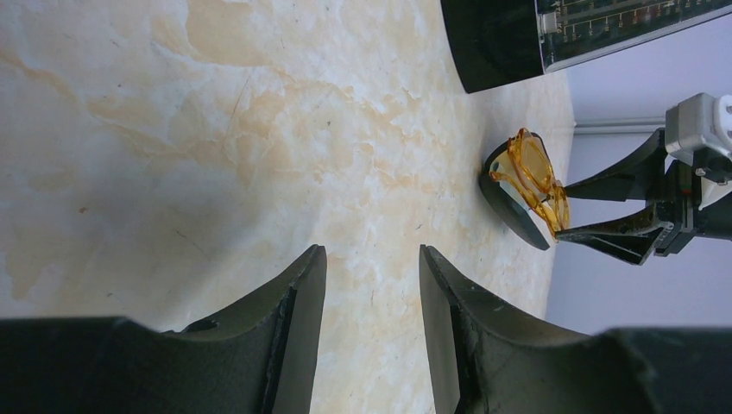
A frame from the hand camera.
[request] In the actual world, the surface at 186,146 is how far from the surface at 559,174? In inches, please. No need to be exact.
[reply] 30 inches.
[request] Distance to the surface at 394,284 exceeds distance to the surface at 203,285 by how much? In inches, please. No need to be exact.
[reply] 5 inches.
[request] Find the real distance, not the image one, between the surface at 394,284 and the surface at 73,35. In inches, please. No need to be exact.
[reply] 8 inches.
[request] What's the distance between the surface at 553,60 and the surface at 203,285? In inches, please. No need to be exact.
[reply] 12 inches.
